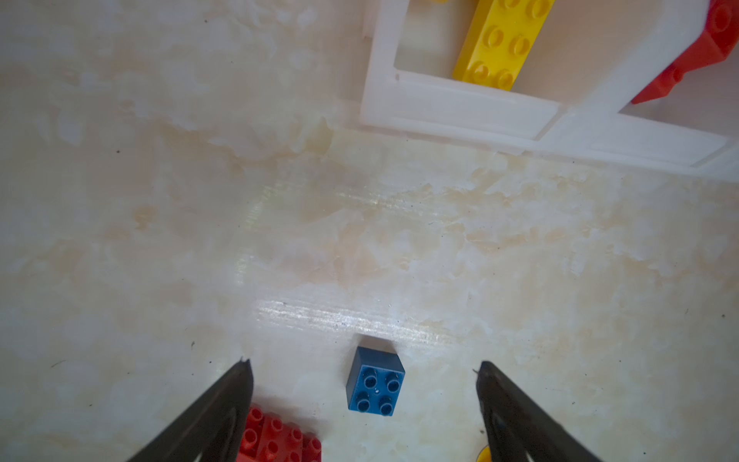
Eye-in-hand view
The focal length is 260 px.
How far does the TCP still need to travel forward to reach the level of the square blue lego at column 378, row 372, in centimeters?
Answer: Close to 5.2 centimeters.
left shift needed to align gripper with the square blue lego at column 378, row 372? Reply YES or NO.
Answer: NO
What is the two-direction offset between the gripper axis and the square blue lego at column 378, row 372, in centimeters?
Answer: You'd move 1.1 centimeters to the right and 7.1 centimeters down.
